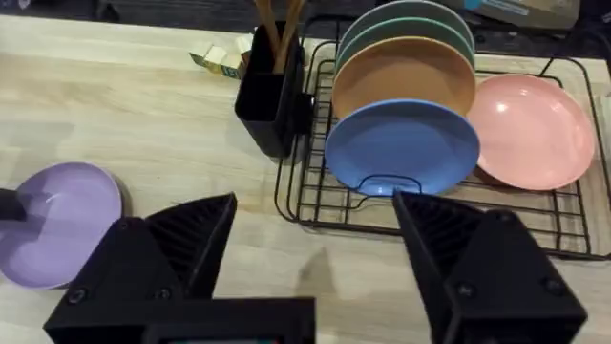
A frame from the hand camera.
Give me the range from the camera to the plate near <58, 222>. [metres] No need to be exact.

Roughly 0.50 m

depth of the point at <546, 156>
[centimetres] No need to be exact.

Roughly 47 cm

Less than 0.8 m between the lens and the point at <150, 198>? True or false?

True

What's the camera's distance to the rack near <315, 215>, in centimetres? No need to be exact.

Roughly 48 cm

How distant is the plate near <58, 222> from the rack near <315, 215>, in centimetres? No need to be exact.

Roughly 37 cm

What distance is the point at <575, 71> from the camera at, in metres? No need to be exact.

Roughly 0.55 m

